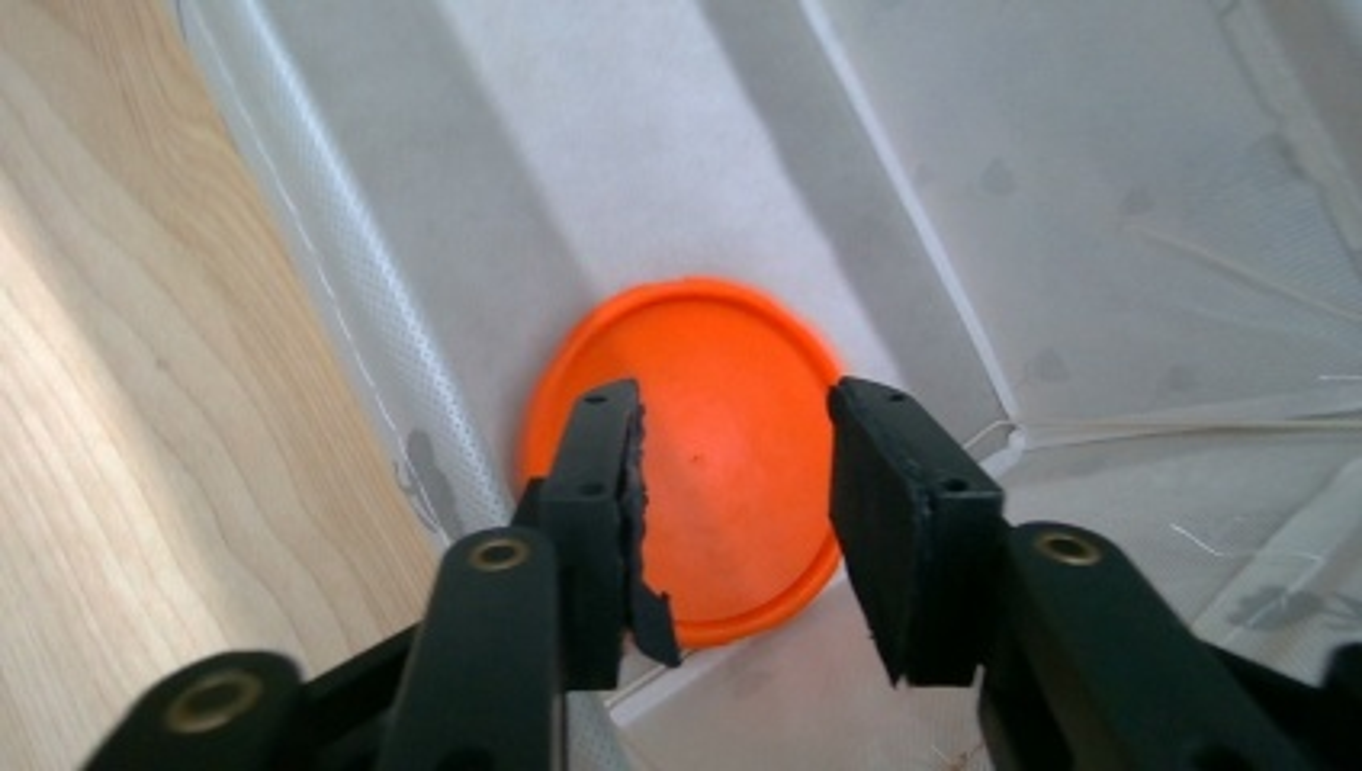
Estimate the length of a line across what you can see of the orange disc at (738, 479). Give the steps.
Real size: about 14.0 cm
Opposite edges: (583, 321), (831, 574)
Size in pixels = sqrt((831 - 583)^2 + (574 - 321)^2) = 354 px
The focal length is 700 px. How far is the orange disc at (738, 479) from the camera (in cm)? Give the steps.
Distance from the camera = focal length * real size / size in pixels = 700 * 14.0 / 354 = 27.7 cm
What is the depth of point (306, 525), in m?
0.258
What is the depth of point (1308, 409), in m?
0.244
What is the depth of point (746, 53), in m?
0.353
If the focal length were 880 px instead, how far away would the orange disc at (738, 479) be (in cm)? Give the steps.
Distance from the camera = focal length * real size / size in pixels = 880 * 14.0 / 354 = 34.8 cm
